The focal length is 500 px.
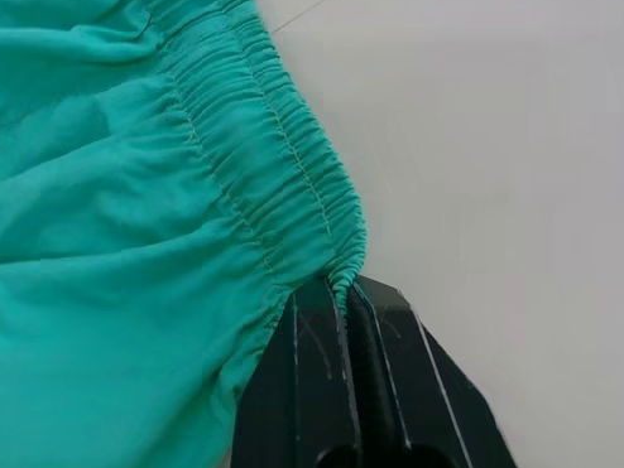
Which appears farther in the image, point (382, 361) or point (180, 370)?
point (180, 370)

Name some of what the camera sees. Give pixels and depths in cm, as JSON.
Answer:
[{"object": "shorts", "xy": [70, 241], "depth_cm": 10.4}]

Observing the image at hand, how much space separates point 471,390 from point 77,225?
0.084 m

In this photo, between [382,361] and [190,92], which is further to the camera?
[190,92]

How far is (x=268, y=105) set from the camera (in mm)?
104

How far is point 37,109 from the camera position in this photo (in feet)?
0.380

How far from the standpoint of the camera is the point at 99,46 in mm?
112

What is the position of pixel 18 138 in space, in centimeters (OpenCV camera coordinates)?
(-7.0, -2.3, 11.5)

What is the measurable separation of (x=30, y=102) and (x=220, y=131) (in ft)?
0.166

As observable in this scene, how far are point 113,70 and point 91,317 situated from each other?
0.057m

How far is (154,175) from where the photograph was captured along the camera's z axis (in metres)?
0.104

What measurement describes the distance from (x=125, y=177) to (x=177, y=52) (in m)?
0.032

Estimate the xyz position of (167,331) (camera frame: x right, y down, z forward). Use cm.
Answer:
(-2.9, 1.9, 9.8)

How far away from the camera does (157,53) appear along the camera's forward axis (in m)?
0.113

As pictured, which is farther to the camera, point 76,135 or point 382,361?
point 76,135

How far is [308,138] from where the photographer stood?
0.332 feet

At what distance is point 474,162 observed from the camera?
10.8 centimetres

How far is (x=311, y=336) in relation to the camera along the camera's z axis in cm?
6.9
